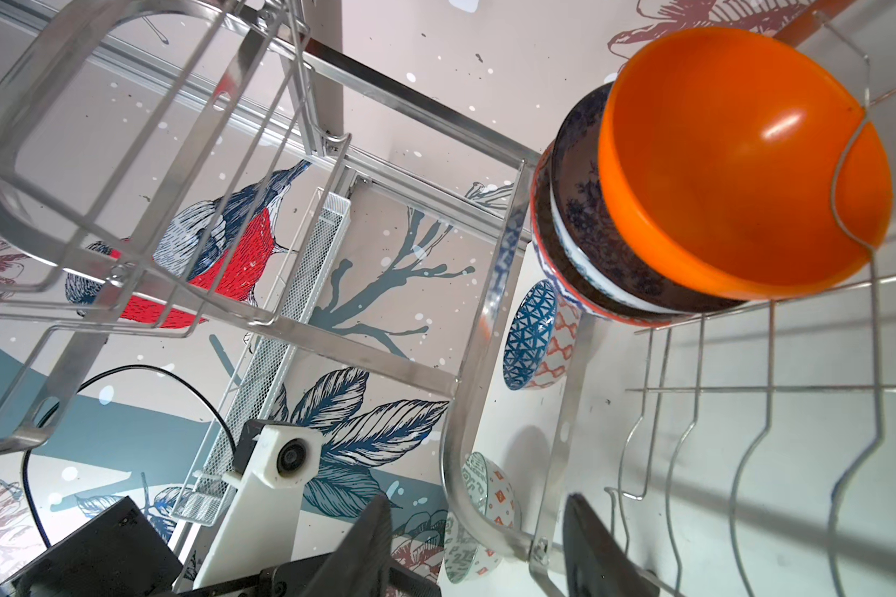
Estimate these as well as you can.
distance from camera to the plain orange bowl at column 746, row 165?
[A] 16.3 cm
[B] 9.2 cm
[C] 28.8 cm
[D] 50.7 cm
A
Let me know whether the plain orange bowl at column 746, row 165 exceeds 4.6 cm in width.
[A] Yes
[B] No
A
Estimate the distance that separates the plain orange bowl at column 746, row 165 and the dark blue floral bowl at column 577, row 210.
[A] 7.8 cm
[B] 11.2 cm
A
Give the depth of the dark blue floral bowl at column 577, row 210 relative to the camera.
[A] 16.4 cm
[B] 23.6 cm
A
